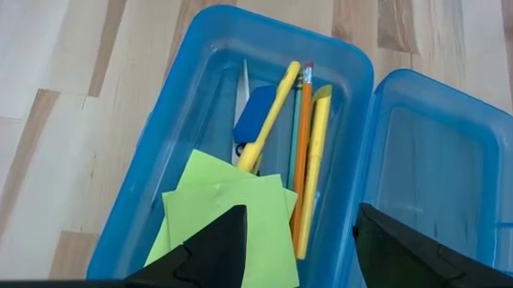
What would it take, sideways and vertically, for the arm to point at the blue eraser?
left: 2.4 cm / up: 1.1 cm
How much more must the gripper move forward for its fingers to be level with the blue eraser?
approximately 13.7 cm
From the camera, how far is the blue plastic box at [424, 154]?
approximately 25.5 cm
Compute the lateral displacement of the blue plastic box from the center of the fingertips.
right: 11.5 cm
